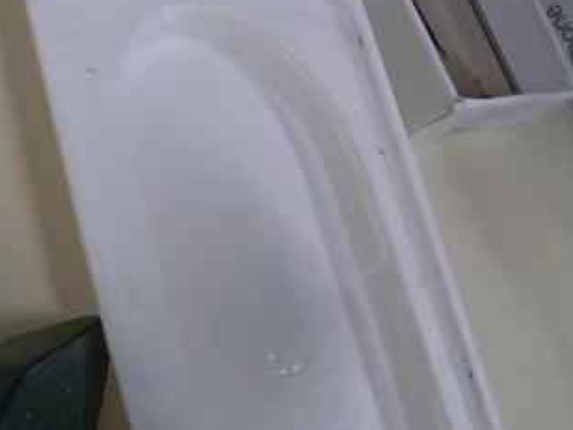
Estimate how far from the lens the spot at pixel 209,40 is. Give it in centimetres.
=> Estimated at 14.9 centimetres.
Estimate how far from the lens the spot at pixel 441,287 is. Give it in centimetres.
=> Estimated at 15.7 centimetres.
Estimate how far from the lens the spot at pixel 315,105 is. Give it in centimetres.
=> Estimated at 16.0 centimetres.
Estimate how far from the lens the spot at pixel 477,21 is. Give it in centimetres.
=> Estimated at 26.8 centimetres.
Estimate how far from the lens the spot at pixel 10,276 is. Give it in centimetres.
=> Estimated at 10.8 centimetres.
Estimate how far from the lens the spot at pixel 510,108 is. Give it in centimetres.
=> Estimated at 23.3 centimetres.
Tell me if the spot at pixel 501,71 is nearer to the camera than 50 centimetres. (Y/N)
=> Y
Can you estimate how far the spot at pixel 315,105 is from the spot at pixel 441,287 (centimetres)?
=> approx 4.8 centimetres
